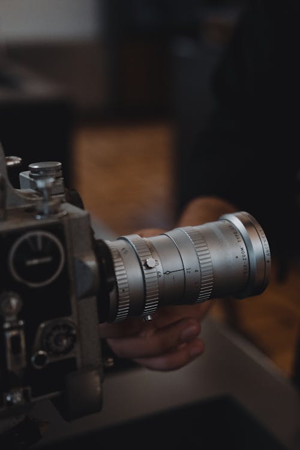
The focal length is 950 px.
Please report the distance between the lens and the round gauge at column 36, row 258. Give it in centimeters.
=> 61.9 cm
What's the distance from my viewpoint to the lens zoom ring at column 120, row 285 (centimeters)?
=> 69.1 cm
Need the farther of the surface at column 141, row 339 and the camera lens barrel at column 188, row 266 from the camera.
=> the surface at column 141, row 339
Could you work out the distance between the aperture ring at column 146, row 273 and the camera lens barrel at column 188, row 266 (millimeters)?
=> 34 mm
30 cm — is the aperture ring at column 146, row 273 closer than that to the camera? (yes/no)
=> no
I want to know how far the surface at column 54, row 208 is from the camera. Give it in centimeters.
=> 63.0 cm
